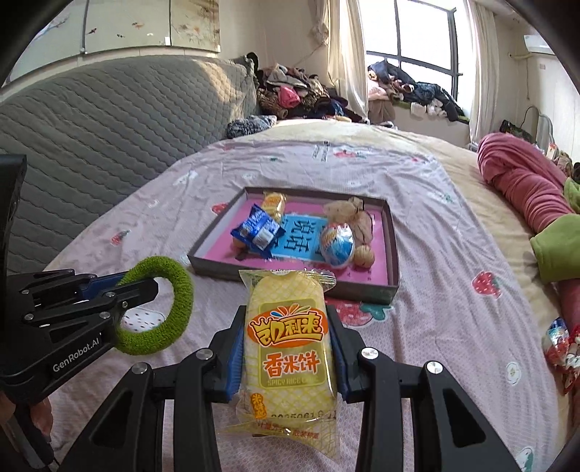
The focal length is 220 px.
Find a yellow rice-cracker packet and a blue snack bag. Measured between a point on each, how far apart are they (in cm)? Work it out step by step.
Yellow rice-cracker packet: at (289, 381), depth ≈ 7.7 cm
Blue snack bag: at (258, 231), depth ≈ 32.9 cm
Offset across the image ≈ 9.4 cm
Depth offset = 32.9 - 7.7 = 25.2 cm
Distance = √(offset across the image² + depth offset²) = √(9.4² + 25.2²) = 26.9 cm
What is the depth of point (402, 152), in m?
0.74
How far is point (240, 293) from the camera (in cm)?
29.5
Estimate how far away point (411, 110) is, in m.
1.91
